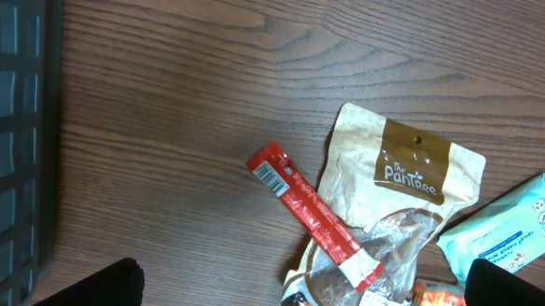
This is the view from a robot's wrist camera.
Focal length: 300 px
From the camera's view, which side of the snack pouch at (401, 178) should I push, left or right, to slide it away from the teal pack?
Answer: Right.
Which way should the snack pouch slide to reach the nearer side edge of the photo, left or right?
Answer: Right.
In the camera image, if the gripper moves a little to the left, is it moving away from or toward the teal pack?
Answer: Away from.
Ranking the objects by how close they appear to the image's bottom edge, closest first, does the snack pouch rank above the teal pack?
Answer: No.
